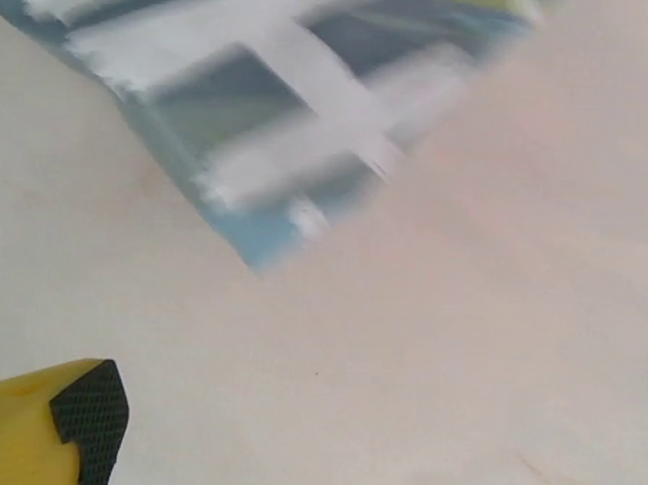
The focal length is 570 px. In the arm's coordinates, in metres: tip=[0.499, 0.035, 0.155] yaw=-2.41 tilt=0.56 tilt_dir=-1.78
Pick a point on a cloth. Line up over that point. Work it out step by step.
Cloth: at (285, 0)
Where the gripper would land: (256, 244)
Offset right in the picture ≈ 0.011 m
Offset up in the picture ≈ 0.078 m
Picture right, in the arm's axes = (cos(yaw), sin(yaw)) = (cos(-2.41), sin(-2.41)) = (-0.744, -0.668)
Picture up, in the arm's axes = (-sin(yaw), cos(yaw)) = (0.668, -0.744)
Move = offset right × picture right + offset up × picture up = 0.011 × (-0.744, -0.668) + 0.078 × (0.668, -0.744) = (0.044, -0.065) m
New position = tip + move = (0.499, 0.035) + (0.044, -0.065) = (0.543, -0.030) m
Distance to move = √(0.044² + (-0.065)²) = 0.078 m
Lined up to begin with (within 0.02 m)? 0.078 ≥ 0.02, so no
